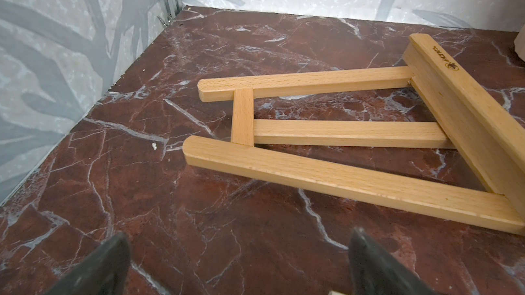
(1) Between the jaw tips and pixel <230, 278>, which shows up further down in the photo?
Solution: pixel <230, 278>
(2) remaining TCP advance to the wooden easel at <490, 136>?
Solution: approx. 7.2 centimetres
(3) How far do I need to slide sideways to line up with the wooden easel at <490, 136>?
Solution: 18.1 centimetres right
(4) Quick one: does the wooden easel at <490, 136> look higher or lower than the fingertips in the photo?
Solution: higher
